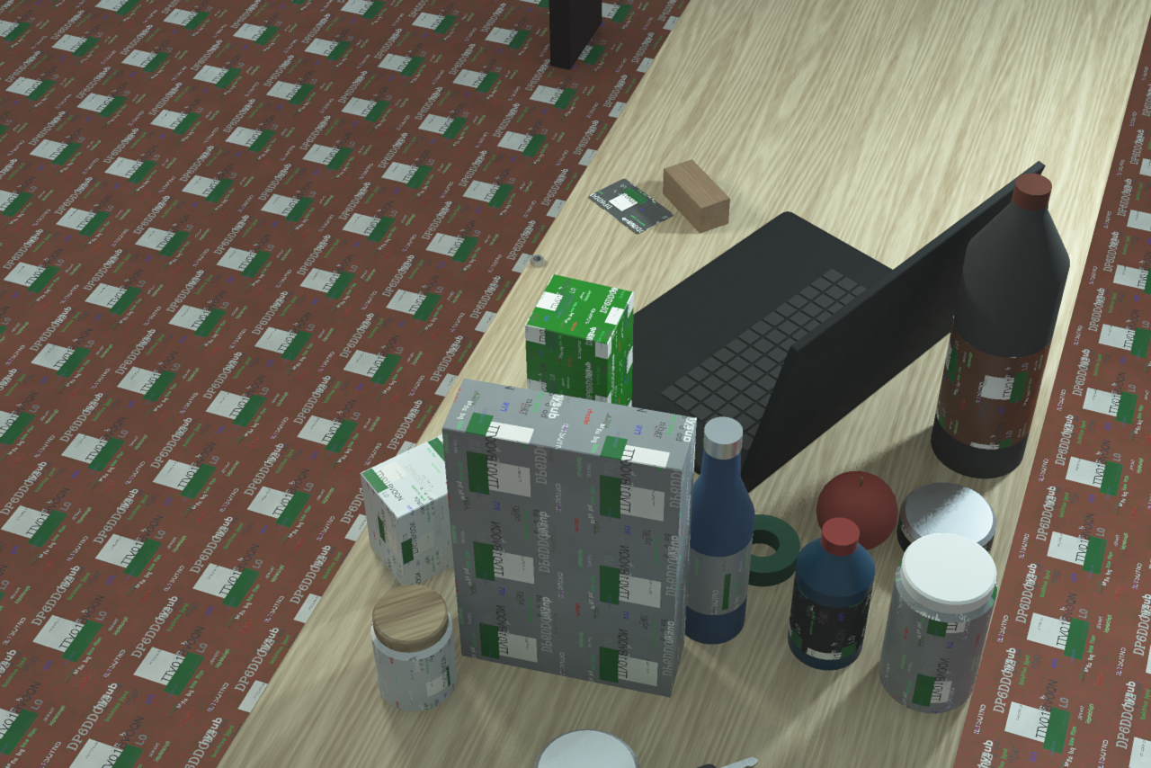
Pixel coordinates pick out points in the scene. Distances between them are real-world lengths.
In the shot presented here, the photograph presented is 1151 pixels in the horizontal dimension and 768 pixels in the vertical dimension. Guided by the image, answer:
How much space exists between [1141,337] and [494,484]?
1664 millimetres

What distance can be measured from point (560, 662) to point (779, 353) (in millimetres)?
440

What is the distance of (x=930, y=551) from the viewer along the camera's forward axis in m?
1.382

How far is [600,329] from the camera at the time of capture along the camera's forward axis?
148.1cm

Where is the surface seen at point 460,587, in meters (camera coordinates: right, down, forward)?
(-0.094, 0.166, 1.427)

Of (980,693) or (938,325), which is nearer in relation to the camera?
(938,325)

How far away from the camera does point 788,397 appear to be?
1.506m

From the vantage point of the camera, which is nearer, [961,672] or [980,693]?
[961,672]

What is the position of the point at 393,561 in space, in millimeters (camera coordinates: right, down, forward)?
(-160, 156, 1540)

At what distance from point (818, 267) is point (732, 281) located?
0.310 ft

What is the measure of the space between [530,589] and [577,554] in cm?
6.7

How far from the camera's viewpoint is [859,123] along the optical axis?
6.707 feet

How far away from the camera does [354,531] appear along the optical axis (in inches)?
95.44

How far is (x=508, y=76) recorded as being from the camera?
10.576ft

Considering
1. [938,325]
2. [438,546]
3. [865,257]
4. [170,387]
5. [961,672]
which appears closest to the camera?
[961,672]

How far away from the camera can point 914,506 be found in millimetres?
1564

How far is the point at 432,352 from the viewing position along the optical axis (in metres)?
2.686
